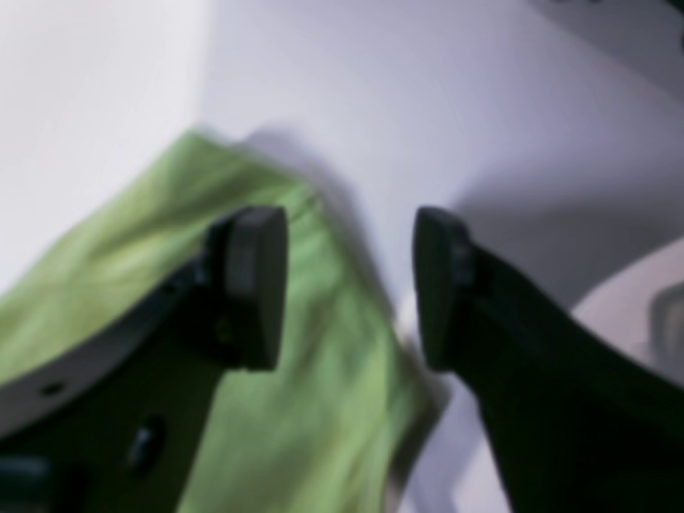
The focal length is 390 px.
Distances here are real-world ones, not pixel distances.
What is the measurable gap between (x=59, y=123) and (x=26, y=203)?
0.164ft

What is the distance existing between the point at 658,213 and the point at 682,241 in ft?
0.047

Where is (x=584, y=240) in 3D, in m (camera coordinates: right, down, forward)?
(0.103, -0.007, 0.164)

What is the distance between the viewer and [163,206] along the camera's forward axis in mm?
205

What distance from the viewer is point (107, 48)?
0.232 metres

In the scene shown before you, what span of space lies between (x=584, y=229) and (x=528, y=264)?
2.8 cm

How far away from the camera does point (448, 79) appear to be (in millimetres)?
188

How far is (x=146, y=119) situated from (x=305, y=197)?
10.5 centimetres

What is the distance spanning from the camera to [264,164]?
19.8 centimetres

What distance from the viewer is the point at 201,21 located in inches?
8.76

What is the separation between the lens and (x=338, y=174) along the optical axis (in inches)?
7.48

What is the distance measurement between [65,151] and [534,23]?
0.847 ft

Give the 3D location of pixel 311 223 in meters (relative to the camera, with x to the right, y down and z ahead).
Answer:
(-0.015, -0.016, 0.188)

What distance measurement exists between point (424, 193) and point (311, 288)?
6.9 centimetres

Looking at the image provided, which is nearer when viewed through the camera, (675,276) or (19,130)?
(675,276)

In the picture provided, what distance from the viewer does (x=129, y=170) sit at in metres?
0.214

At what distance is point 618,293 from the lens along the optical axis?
0.158 meters

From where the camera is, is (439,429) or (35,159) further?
(35,159)

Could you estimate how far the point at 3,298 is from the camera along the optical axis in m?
0.216

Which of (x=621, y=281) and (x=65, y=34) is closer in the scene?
(x=621, y=281)

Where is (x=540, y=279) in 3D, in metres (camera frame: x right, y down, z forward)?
(0.084, 0.010, 0.165)
